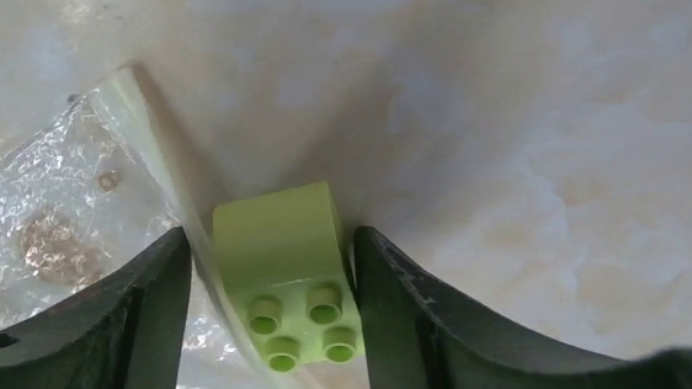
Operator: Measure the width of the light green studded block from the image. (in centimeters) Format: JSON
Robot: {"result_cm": 2.9}
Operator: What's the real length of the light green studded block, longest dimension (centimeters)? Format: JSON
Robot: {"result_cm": 4.8}
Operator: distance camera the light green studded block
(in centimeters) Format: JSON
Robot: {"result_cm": 13.2}
